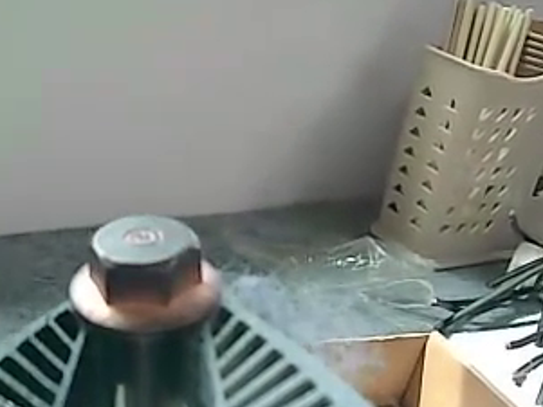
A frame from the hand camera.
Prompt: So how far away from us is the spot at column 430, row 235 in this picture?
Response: About 63.6 centimeters

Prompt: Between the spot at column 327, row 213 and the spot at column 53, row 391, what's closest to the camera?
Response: The spot at column 53, row 391

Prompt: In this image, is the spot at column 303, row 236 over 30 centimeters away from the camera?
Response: Yep

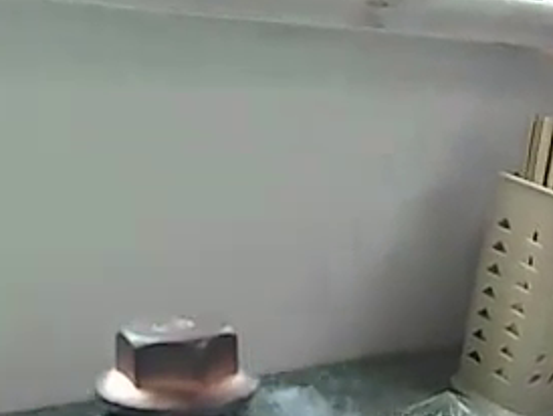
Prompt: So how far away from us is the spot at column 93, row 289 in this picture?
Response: About 52.2 centimeters

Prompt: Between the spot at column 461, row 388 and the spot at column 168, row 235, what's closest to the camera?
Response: The spot at column 168, row 235

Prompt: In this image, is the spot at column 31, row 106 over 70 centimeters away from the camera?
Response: Nope

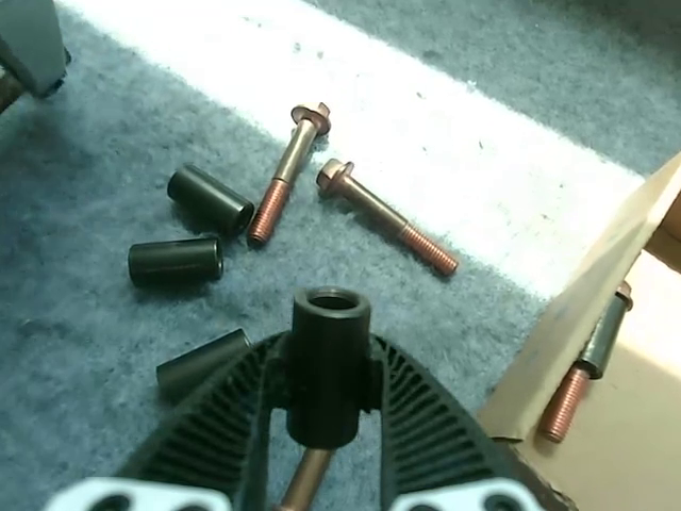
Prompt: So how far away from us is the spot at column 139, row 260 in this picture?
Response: About 19.0 centimeters

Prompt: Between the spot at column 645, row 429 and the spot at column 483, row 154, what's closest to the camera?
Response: The spot at column 645, row 429

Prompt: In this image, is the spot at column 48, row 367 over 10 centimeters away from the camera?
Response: Yep

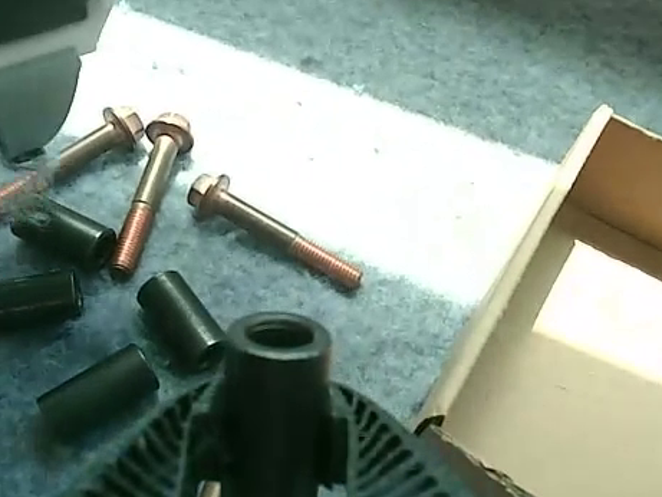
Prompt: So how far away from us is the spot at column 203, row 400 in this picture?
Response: About 11.5 centimeters

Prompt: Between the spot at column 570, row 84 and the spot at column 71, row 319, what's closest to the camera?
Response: The spot at column 71, row 319

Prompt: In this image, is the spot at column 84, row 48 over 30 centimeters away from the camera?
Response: Nope

